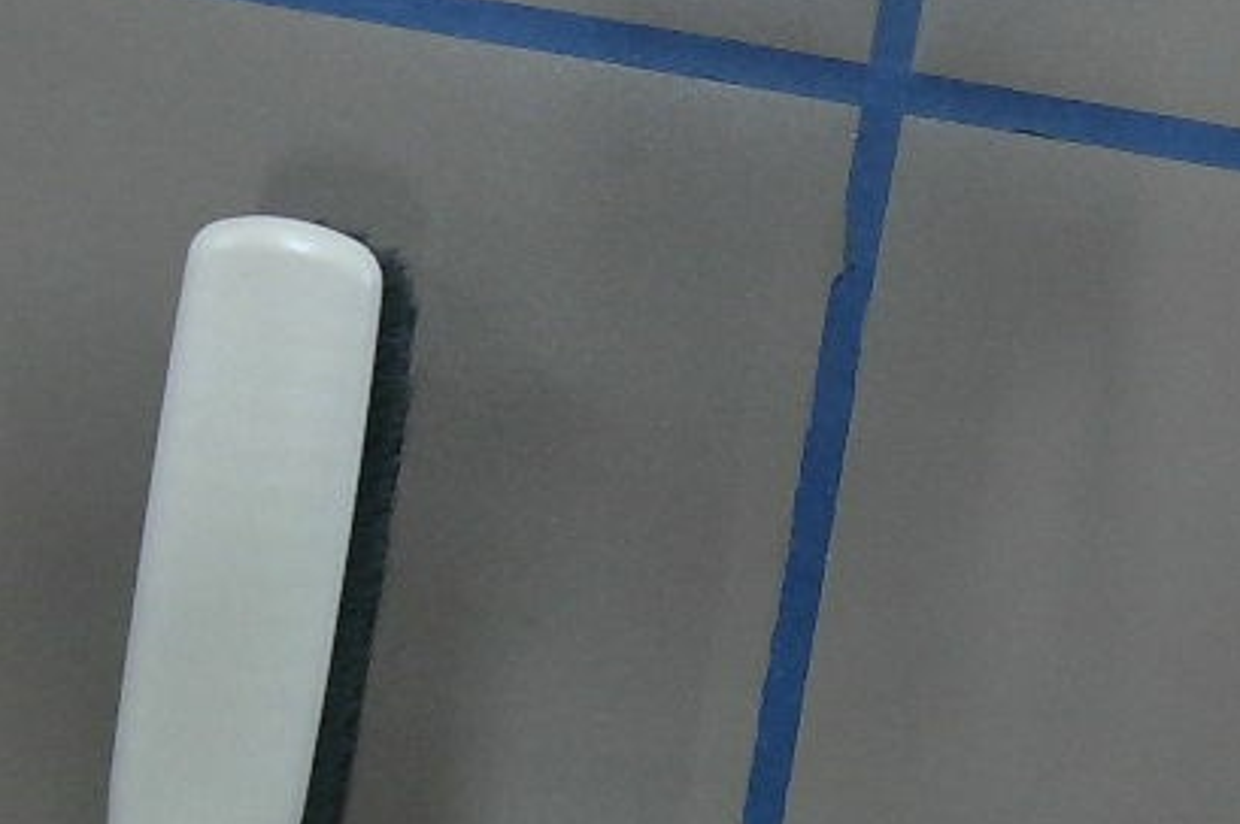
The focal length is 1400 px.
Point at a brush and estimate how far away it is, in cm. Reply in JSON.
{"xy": [271, 486], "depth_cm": 29.6}
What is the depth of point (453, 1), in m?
0.327
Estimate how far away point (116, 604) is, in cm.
33.1
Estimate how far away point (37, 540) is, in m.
0.331
